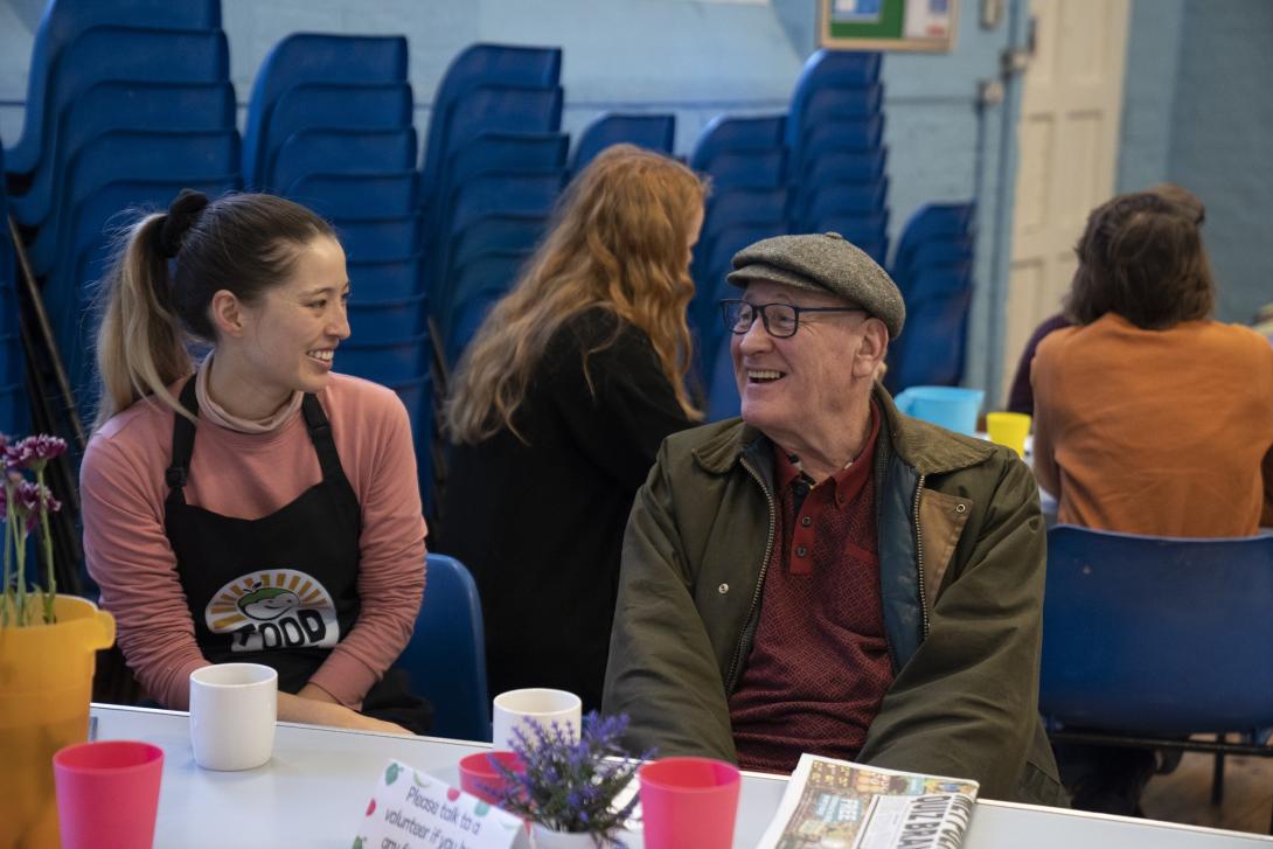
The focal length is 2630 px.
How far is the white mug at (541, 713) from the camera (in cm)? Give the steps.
Edges: (492, 721), (582, 716)
True size ≈ 8.3 cm
Size in pixels = √((582 − 492)² + (721 − 716)²) = 90 px
Depth = focal length × true size ÷ size in pixels = 2630 × 8.3 ÷ 90 = 242.5 cm
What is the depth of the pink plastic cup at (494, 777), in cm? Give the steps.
Edges: (458, 768), (522, 768)
True size ≈ 5.5 cm
Size in pixels = 522 − 458 = 64 px
Depth = focal length × true size ÷ size in pixels = 2630 × 5.5 ÷ 64 = 226.0 cm
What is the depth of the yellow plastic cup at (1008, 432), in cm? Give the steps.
Edges: (1021, 413), (1021, 458)
True size ≈ 6.6 cm
Size in pixels = 458 − 413 = 45 px
Depth = focal length × true size ÷ size in pixels = 2630 × 6.6 ÷ 45 = 385.7 cm
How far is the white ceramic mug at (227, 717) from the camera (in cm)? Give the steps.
Edges: (233, 662), (233, 771)
True size ≈ 10.3 cm
Size in pixels = 771 − 662 = 109 px
Depth = focal length × true size ÷ size in pixels = 2630 × 10.3 ÷ 109 = 248.5 cm
